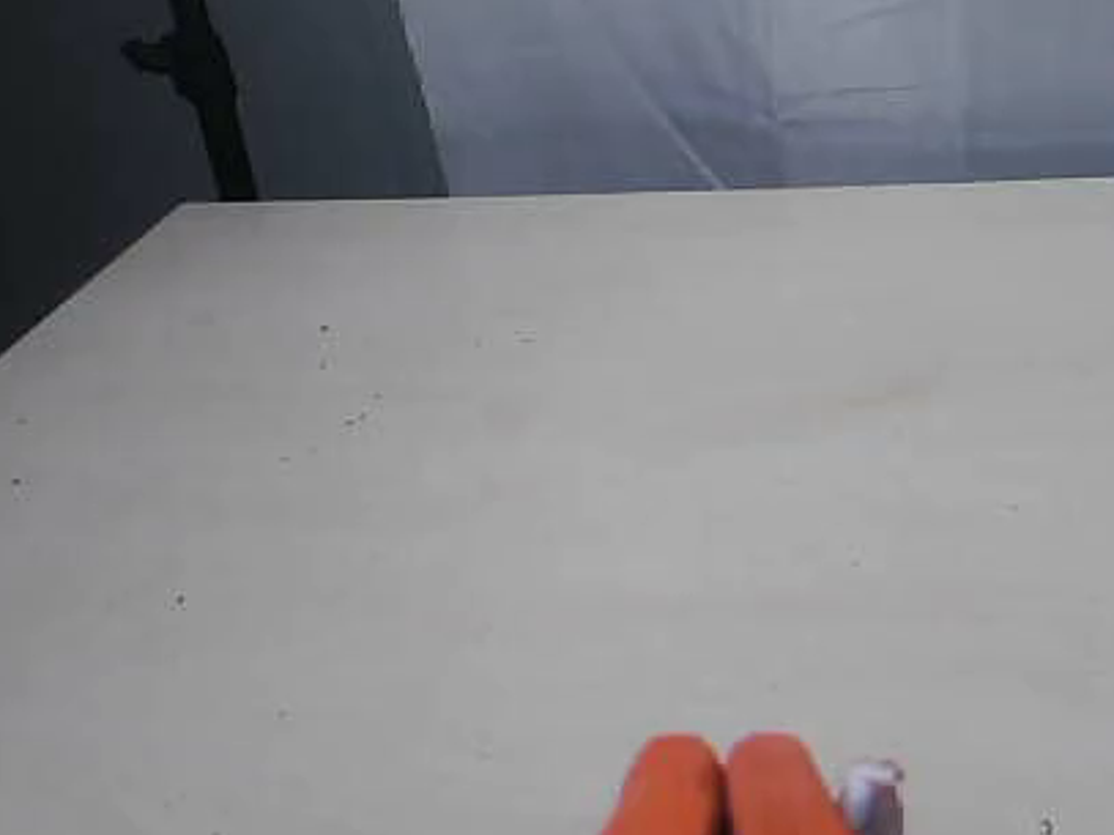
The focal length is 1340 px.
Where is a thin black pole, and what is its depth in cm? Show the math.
Pixel: (192, 58)
Edges: (133, 63), (217, 37)
Span in the image = sqrt((217 - 133)^2 + (63 - 37)^2) = 88 px
Real span: about 4.9 cm
Distance from the camera = focal length * real span / span in the image = 1340 * 4.9 / 88 = 74.6 cm
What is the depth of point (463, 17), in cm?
71.3
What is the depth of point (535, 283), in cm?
60.2
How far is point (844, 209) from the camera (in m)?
0.641
